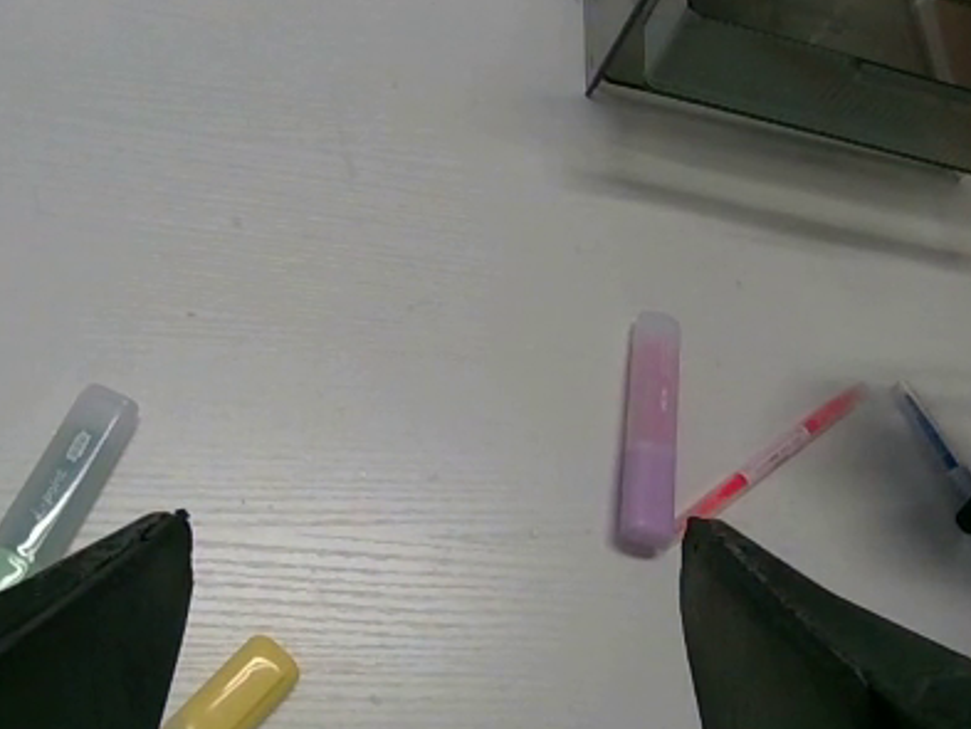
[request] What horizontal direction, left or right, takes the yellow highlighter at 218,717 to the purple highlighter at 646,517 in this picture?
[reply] Right
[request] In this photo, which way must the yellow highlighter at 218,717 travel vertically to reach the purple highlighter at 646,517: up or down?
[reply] Up
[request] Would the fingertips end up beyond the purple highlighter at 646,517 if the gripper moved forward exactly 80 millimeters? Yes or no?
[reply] No
